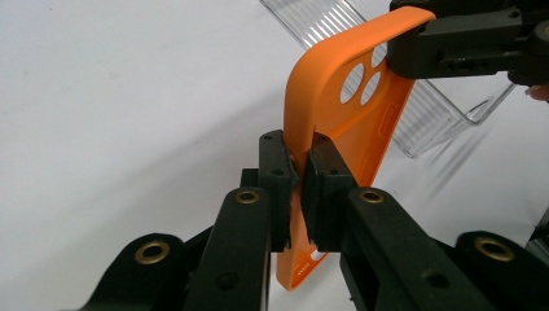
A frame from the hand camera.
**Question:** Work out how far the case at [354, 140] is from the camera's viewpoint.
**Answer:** about 145 mm

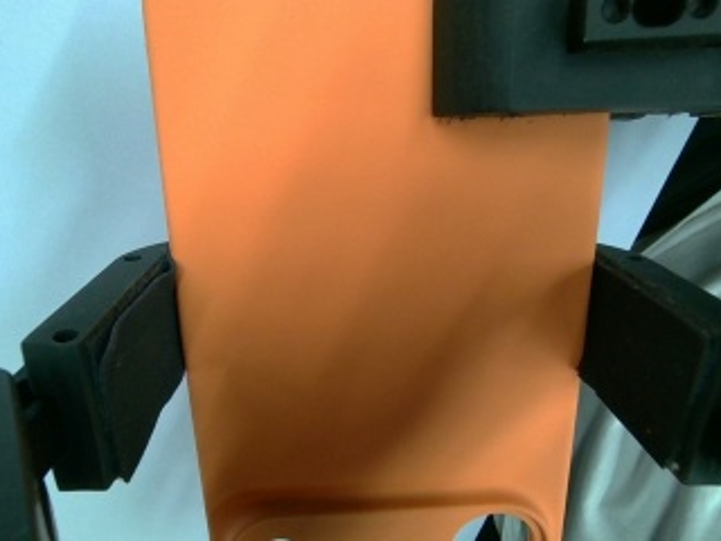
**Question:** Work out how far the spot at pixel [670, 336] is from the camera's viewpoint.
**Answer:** about 69 mm

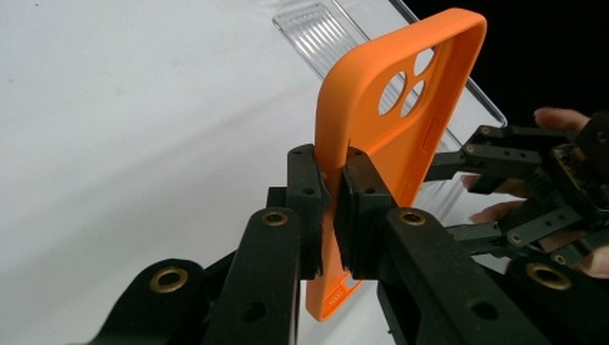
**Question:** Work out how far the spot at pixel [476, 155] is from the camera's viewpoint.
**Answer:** about 202 mm

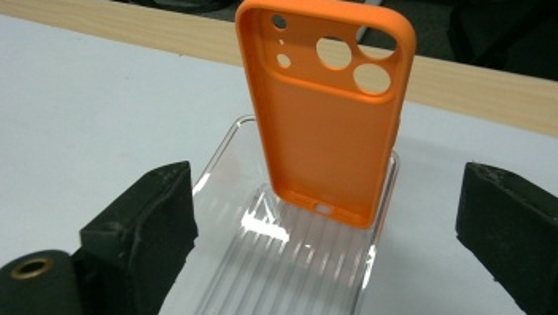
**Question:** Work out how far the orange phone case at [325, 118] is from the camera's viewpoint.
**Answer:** about 180 mm

